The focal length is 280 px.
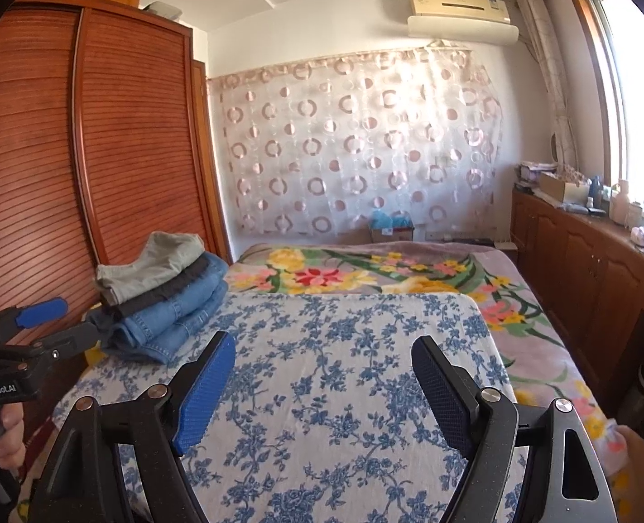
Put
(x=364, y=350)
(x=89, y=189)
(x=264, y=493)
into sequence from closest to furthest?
(x=264, y=493)
(x=364, y=350)
(x=89, y=189)

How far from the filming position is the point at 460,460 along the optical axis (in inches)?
8.06

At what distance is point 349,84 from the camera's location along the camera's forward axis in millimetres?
1793

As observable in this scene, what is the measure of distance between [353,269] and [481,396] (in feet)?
4.118

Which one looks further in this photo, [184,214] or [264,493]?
[184,214]

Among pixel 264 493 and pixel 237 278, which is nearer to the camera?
pixel 264 493

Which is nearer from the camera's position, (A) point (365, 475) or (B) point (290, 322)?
(A) point (365, 475)

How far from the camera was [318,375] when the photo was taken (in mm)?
359

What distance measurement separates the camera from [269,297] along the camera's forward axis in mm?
575

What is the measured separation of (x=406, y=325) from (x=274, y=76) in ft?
7.240

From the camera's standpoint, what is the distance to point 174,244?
48.0 cm

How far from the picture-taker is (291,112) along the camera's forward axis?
1965 millimetres

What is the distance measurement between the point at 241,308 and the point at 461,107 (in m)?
2.041

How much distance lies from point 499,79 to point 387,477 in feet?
7.999

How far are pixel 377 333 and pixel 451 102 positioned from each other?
1977 mm

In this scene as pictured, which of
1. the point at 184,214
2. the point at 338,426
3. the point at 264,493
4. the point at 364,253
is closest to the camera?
the point at 264,493

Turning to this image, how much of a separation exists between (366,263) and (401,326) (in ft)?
3.042

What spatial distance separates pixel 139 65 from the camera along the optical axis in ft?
2.559

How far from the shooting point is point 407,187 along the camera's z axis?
2.018 metres

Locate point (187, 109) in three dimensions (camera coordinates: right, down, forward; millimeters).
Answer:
(-693, -782, 1159)

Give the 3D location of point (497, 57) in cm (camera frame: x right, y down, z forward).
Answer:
(136.8, -158.8, 140.4)

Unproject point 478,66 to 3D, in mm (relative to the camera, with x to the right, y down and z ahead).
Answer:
(1191, -1477, 1479)

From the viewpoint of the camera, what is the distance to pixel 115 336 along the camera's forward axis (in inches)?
14.49
